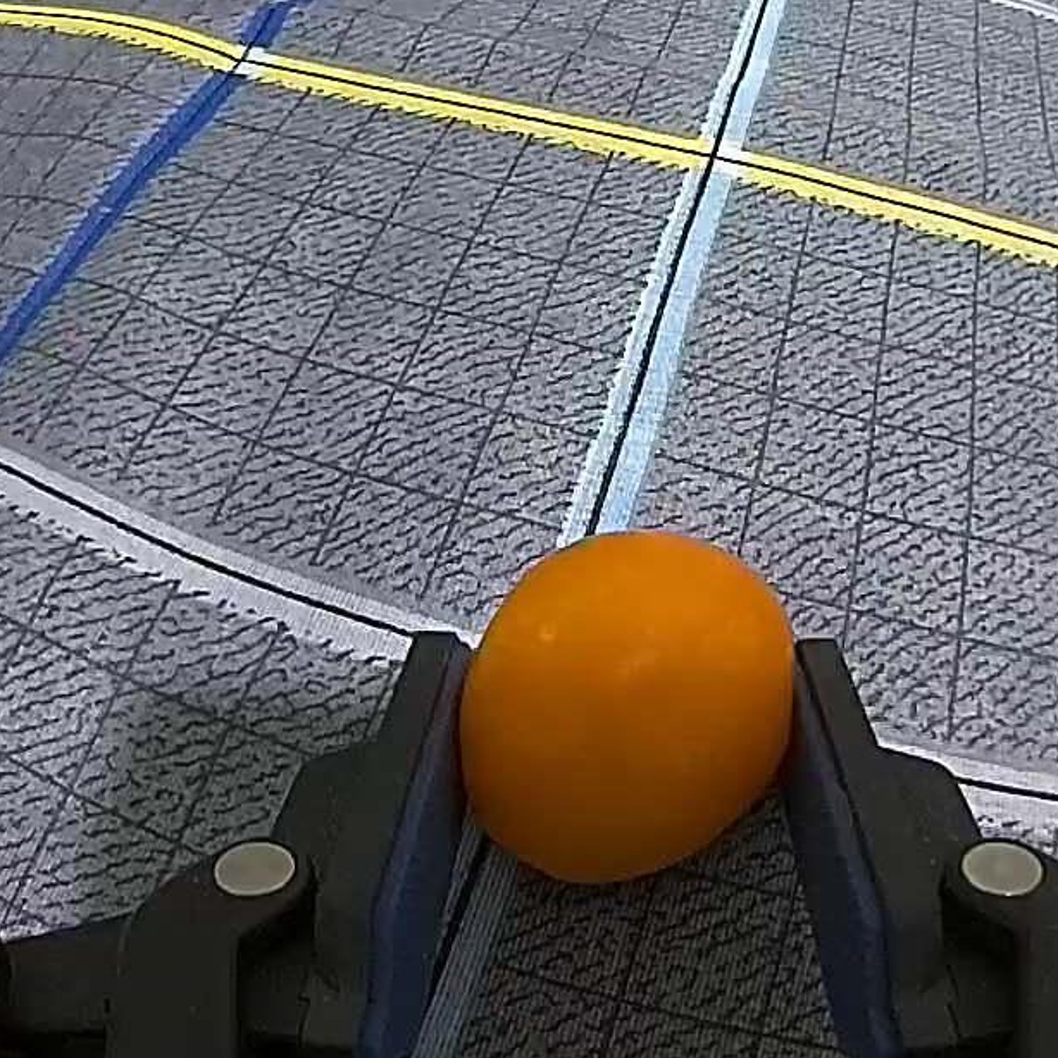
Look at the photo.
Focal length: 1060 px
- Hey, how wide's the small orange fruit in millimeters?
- roughly 33mm
